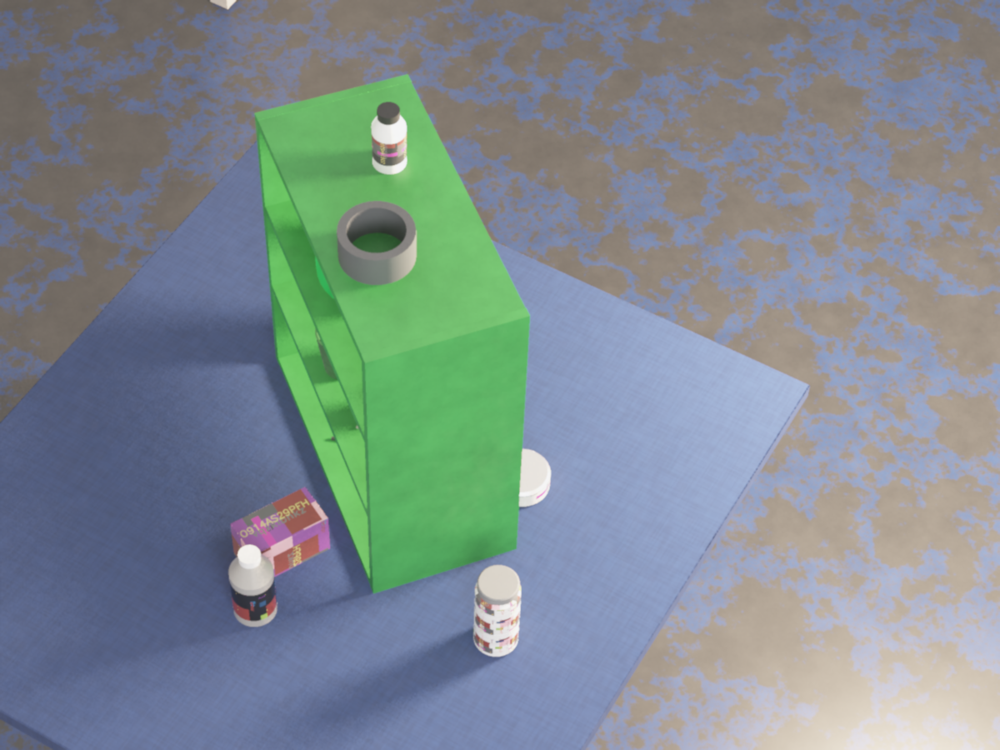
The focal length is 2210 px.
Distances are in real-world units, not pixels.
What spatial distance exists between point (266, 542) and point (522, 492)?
0.38 m

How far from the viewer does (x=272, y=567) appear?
119.59 inches

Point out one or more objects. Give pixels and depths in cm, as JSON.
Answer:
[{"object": "box", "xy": [285, 531], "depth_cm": 309.6}]

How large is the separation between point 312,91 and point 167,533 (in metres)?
1.70

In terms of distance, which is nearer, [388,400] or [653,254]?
[388,400]

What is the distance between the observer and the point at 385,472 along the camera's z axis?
2.91 meters

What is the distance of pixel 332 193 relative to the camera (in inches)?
113.36

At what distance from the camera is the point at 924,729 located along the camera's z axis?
3769mm

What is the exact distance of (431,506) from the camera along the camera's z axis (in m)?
3.01

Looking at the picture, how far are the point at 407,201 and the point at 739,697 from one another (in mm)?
1321

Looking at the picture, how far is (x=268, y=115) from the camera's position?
2.96 m

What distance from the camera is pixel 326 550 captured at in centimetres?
317.0

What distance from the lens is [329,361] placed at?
3.09 m

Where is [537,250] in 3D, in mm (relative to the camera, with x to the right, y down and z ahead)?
(76, -249, 4408)

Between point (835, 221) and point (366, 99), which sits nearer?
point (366, 99)

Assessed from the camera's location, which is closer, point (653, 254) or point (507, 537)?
point (507, 537)

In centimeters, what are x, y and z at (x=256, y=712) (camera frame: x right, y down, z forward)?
(-33.2, 45.9, 300.8)

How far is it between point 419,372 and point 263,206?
1.545 ft
